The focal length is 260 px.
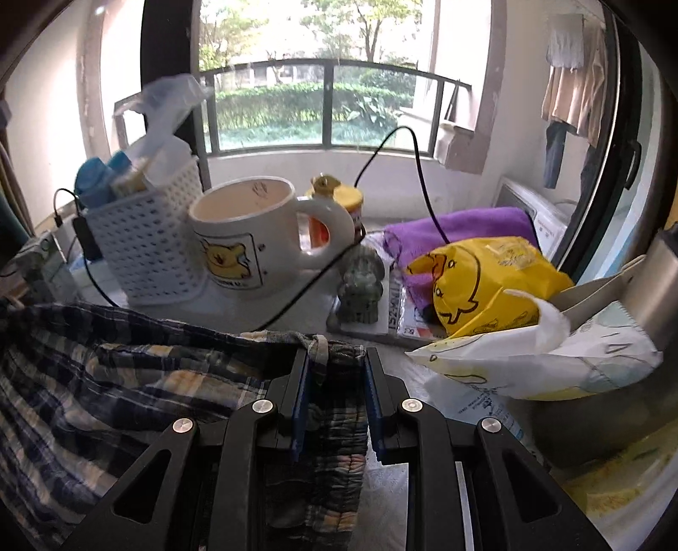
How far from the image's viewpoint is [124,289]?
193mm

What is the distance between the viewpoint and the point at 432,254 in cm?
17.7

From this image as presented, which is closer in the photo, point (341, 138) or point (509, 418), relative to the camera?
point (509, 418)

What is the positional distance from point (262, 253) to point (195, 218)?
0.062 m

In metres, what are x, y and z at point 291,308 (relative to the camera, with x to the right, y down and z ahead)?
(-0.036, 0.015, 0.210)

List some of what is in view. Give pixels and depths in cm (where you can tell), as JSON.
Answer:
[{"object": "duck mug", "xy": [241, 237], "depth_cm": 18.0}, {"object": "yellow bag", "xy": [483, 284], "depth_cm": 14.2}, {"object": "steel flask", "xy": [652, 296]}, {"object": "white basket", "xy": [144, 249], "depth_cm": 16.9}, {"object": "pants", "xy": [127, 393], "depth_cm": 10.7}]

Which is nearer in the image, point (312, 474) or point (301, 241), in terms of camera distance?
point (312, 474)

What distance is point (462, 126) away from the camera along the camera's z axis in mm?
1416

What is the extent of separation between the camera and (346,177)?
5.273 feet

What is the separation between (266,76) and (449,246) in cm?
172.5

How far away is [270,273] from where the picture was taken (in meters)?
0.209

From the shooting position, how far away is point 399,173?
1.597 m

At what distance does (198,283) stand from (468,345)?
217 millimetres

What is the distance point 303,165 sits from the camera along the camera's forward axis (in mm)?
1536

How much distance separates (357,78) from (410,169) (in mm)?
724

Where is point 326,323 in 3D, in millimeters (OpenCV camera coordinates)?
(-8, 26, 201)

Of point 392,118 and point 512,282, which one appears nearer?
point 512,282

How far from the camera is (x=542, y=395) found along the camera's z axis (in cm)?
8.2
